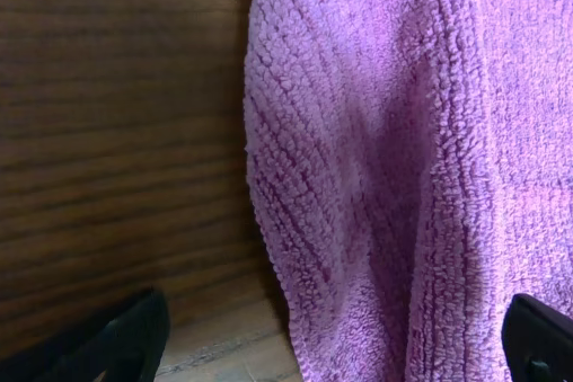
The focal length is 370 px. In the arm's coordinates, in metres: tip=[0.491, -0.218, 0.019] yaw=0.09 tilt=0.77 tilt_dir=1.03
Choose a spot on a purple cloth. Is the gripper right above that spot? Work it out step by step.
Purple cloth: at (455, 185)
Going straight down, the gripper lands at: (302, 298)
Gap right in the picture ≈ 0.045 m
Gap up in the picture ≈ 0.035 m
Picture right, in the arm's axes = (cos(yaw), sin(yaw)) = (cos(0.09), sin(0.09)) = (0.996, 0.090)
Picture up, in the arm's axes = (-sin(yaw), cos(yaw)) = (-0.090, 0.996)
Move = gap right × picture right + gap up × picture up = 0.045 × (0.996, 0.090) + 0.035 × (-0.090, 0.996) = (0.042, 0.039) m
New position = tip + move = (0.491, -0.218) + (0.042, 0.039) = (0.533, -0.179) m
Distance to move = √(0.042² + 0.039²) = 0.057 m
Lined up (within 0.02 m)? 0.057 ≥ 0.02, so no
